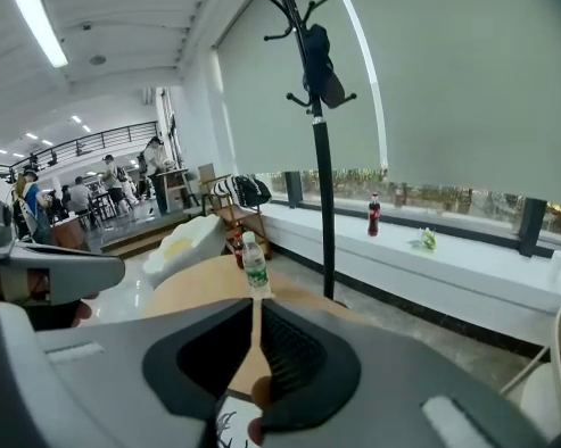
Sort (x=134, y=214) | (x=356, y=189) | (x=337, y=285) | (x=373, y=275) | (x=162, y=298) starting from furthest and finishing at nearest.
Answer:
(x=134, y=214)
(x=356, y=189)
(x=337, y=285)
(x=373, y=275)
(x=162, y=298)

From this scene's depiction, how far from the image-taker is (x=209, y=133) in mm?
1909

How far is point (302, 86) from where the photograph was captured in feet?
3.248

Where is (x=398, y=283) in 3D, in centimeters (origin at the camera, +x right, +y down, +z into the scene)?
(62.5, 31.5, 80.2)

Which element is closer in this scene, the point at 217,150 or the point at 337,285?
the point at 337,285

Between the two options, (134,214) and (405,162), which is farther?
(134,214)

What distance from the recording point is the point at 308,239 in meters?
1.236

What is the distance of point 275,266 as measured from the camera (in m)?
1.508

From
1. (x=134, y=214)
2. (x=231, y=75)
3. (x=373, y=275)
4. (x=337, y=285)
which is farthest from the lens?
(x=134, y=214)

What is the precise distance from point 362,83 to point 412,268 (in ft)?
3.219

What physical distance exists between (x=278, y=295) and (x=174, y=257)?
96.9 cm

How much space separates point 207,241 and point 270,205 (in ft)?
2.761

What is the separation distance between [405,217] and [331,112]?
2.569 ft

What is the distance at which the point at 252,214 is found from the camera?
4.585 ft

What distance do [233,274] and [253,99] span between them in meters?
1.583

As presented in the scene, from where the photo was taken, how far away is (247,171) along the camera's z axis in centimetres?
192.9

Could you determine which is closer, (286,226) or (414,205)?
(414,205)

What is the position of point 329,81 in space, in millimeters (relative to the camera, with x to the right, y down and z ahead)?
(176, -466, 456)

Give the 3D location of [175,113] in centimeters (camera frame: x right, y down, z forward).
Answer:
(-224.8, -244.7, 287.6)

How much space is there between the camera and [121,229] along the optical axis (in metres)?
2.342

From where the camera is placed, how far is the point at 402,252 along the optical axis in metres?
0.734

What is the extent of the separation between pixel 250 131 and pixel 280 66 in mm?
710

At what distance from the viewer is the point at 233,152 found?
201.6cm
